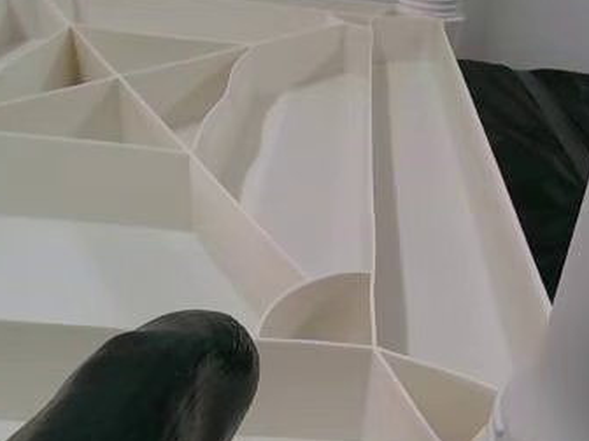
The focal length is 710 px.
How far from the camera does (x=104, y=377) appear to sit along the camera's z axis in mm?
73

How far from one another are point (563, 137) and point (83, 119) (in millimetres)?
289

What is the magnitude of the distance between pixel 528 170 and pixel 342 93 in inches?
5.48

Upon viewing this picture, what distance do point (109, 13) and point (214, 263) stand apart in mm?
333

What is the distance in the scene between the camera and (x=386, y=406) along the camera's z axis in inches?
6.57

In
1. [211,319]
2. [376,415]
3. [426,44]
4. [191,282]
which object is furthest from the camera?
[426,44]

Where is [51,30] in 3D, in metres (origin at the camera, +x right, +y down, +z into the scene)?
(-0.160, -0.126, 0.522)

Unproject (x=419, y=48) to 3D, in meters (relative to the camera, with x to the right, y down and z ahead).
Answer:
(0.099, -0.134, 0.559)

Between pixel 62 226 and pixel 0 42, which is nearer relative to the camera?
pixel 62 226

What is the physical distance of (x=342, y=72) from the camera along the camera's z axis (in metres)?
0.517

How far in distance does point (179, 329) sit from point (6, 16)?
0.500 m

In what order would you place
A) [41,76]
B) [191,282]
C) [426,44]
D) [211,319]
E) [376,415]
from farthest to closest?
[426,44]
[41,76]
[191,282]
[376,415]
[211,319]

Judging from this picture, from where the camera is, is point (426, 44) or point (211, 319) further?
point (426, 44)

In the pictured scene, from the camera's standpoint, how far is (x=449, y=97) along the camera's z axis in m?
0.446

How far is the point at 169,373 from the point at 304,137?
334 mm

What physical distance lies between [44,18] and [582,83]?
40.3 centimetres

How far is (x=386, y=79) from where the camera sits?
0.508 metres

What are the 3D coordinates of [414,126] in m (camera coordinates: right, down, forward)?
(0.073, -0.056, 0.430)

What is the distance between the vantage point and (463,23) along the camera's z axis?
0.576 meters

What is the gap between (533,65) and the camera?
1.954ft

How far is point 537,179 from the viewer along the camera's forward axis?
0.386m

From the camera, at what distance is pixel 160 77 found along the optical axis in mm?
402

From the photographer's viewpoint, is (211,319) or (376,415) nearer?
(211,319)
